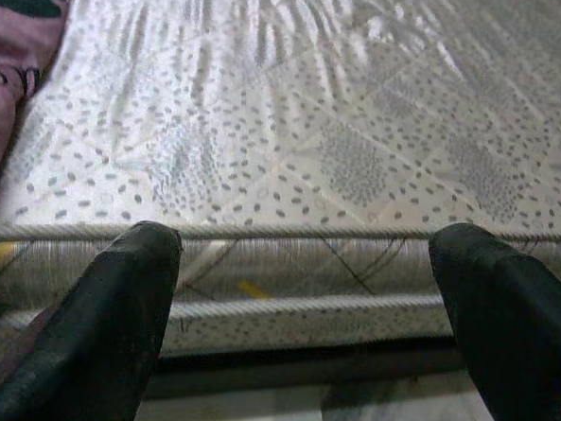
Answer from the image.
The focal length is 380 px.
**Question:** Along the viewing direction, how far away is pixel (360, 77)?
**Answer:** roughly 18.2 in

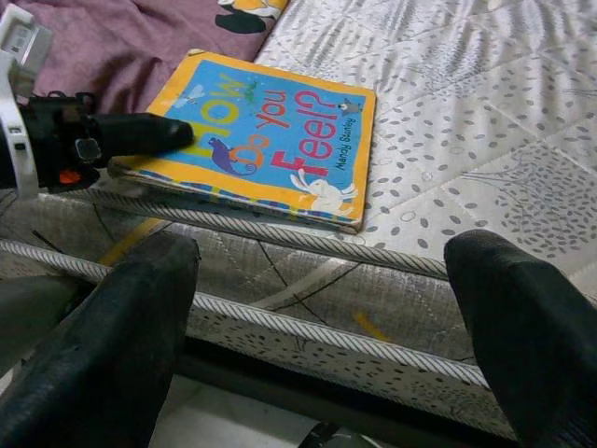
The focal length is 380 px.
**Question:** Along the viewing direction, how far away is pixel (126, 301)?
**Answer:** roughly 2.5 in

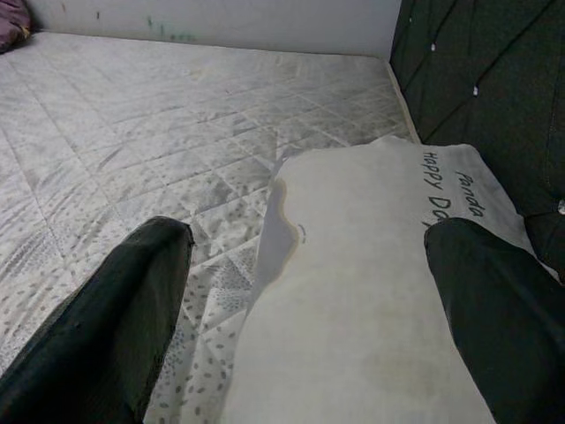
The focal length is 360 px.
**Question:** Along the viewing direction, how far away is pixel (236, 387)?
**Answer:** roughly 11.4 in

